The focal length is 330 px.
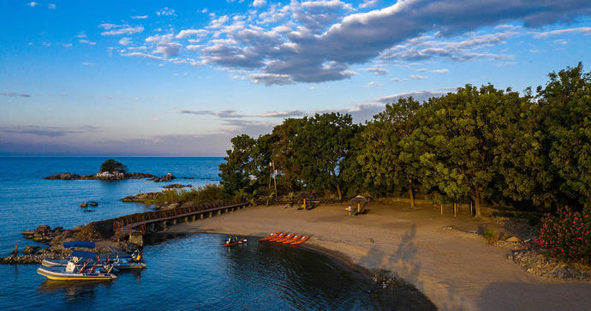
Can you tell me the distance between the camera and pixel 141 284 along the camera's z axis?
72.8 feet

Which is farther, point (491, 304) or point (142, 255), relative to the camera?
point (142, 255)

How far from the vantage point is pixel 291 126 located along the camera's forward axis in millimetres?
54719

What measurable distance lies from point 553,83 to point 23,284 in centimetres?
4378

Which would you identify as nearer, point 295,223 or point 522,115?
point 522,115

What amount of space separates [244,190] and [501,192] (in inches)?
1339

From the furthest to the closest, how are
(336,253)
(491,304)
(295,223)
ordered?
(295,223) > (336,253) > (491,304)

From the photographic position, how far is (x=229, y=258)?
90.7ft

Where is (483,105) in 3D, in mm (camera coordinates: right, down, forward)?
(17545, -4636, 31062)

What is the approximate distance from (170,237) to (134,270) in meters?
9.44

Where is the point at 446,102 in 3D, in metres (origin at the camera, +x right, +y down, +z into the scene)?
(15.58, -5.47, 34.31)

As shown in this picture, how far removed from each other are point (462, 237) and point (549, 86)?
15.6m

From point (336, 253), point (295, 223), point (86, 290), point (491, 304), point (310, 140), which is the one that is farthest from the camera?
point (310, 140)

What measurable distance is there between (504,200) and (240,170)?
1387 inches

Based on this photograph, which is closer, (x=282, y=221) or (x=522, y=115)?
(x=522, y=115)

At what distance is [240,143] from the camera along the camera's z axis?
51969mm

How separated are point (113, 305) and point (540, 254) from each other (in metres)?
26.6

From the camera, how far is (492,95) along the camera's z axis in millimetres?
30594

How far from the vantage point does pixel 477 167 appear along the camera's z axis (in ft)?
105

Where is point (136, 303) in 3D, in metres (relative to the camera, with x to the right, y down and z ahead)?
(-9.25, 8.63, 19.38)

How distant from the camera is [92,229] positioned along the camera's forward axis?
107 ft

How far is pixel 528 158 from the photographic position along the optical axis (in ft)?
86.5

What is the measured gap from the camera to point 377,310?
58.2 feet
